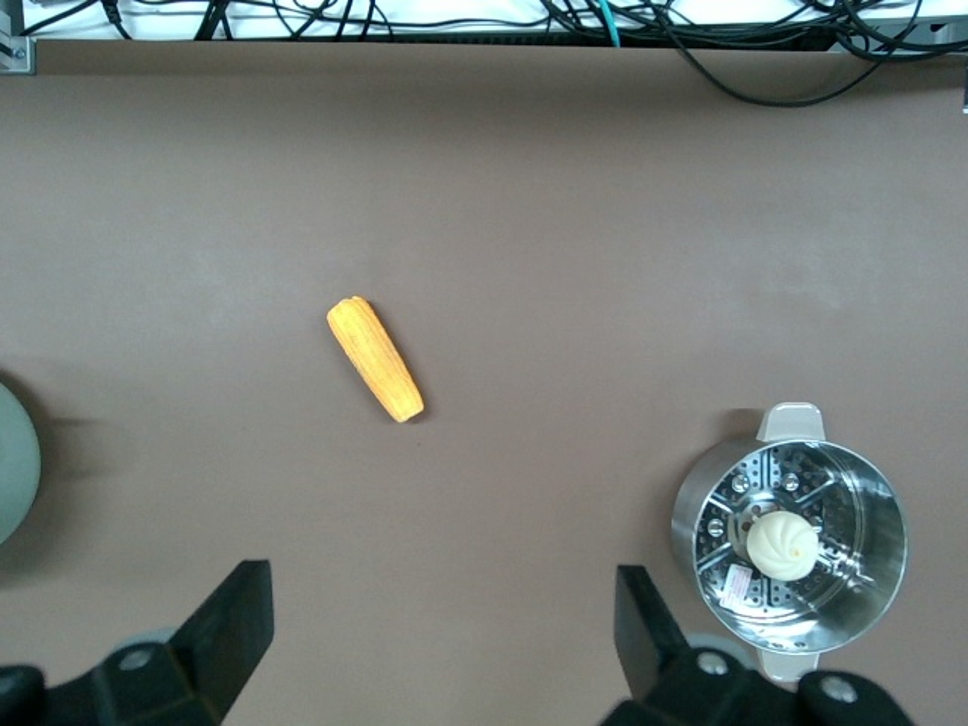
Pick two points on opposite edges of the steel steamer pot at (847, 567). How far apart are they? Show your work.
Physical size: about 25.1 cm
Opposite edges: (714, 448), (870, 627)
Size in pixels = sqrt((870 - 714)^2 + (627 - 448)^2) = 237 px
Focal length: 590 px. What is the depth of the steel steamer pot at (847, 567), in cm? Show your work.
Distance = focal length * physical size / size in pixels = 590 * 25.1 / 237 = 62.5 cm
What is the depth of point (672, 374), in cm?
70.3
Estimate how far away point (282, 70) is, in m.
0.69
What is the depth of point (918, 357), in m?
0.70
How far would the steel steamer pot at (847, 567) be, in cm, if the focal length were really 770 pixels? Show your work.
Distance = focal length * physical size / size in pixels = 770 * 25.1 / 237 = 81.5 cm
